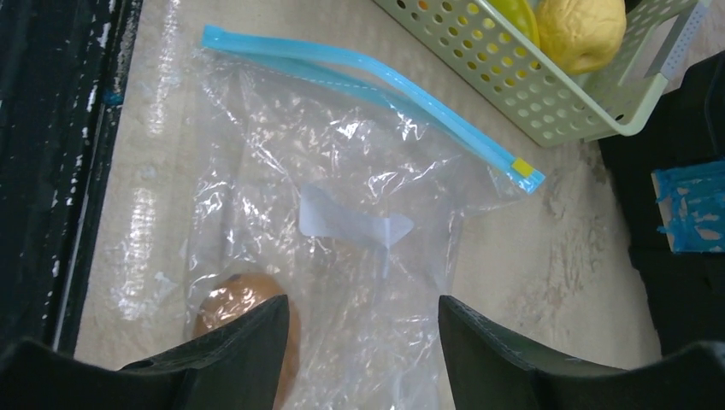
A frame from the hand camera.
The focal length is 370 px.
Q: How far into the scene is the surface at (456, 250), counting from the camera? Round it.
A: 0.31m.
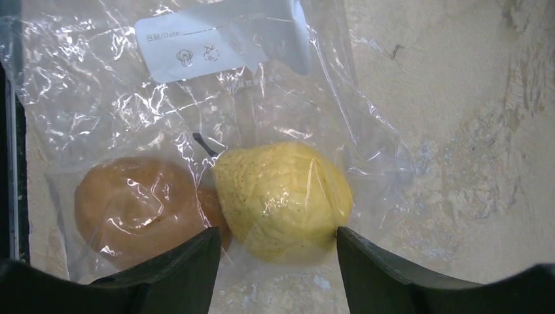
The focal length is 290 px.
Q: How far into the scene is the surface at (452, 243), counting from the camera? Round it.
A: 0.24m.
